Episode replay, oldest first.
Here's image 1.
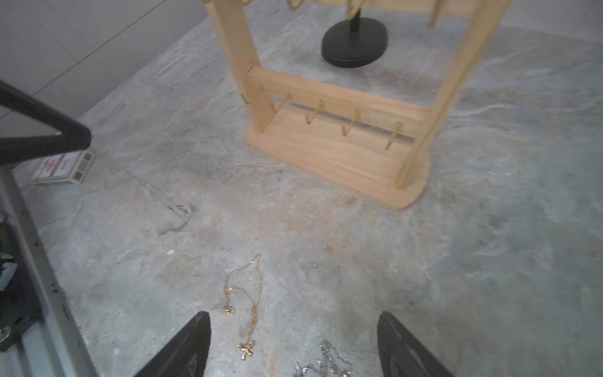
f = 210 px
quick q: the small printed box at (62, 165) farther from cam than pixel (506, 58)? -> Yes
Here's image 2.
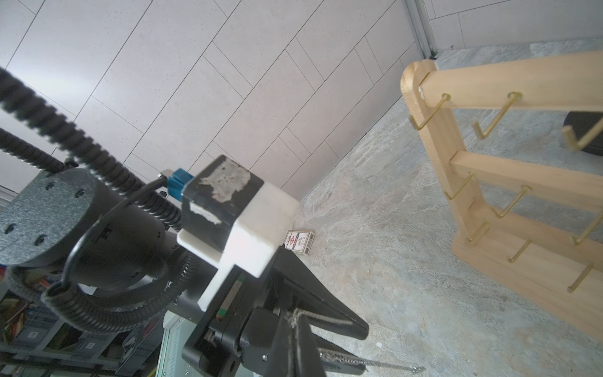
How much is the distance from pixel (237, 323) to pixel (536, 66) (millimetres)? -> 224
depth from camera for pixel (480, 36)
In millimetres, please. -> 509
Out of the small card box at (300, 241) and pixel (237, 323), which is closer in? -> pixel (237, 323)
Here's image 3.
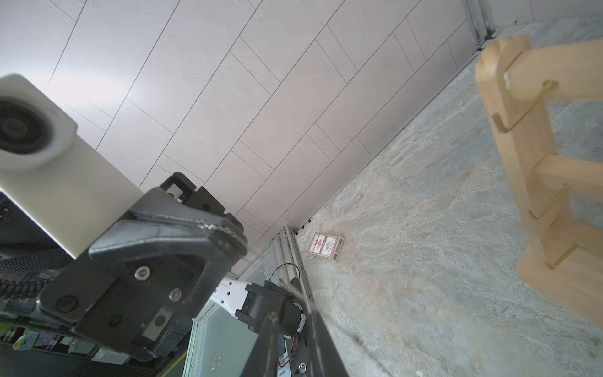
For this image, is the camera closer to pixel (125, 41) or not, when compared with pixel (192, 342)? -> Yes
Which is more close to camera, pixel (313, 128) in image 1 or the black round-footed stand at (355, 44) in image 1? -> pixel (313, 128) in image 1
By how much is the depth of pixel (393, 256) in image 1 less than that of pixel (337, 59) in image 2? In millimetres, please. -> 372
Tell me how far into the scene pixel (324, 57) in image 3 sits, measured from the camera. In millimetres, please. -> 539
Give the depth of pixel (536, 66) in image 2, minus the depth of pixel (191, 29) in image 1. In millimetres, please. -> -490
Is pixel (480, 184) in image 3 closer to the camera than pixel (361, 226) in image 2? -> Yes
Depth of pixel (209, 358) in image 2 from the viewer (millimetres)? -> 134
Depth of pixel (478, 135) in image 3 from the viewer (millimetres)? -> 412
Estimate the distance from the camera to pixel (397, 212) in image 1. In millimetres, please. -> 248
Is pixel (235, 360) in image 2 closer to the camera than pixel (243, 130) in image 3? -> Yes
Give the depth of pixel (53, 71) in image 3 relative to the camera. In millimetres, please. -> 457
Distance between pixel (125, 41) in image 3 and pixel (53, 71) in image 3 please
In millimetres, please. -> 169
